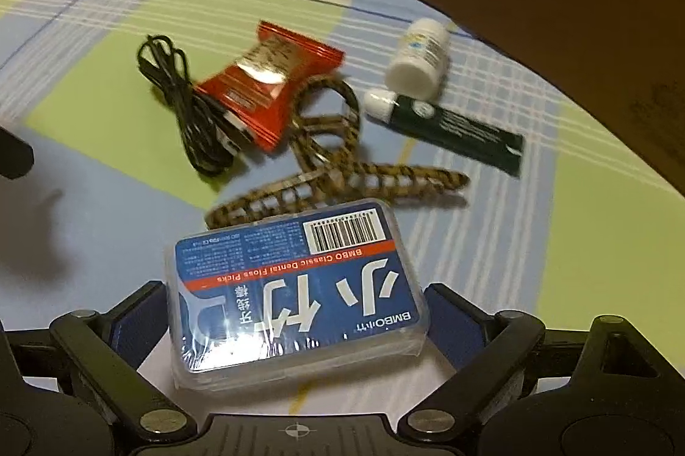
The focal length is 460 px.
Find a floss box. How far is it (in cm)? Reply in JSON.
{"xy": [291, 289], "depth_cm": 12.9}
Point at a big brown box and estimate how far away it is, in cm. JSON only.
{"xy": [571, 2], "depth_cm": 19.0}
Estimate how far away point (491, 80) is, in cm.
24.1
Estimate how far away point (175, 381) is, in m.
0.146
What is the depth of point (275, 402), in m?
0.151
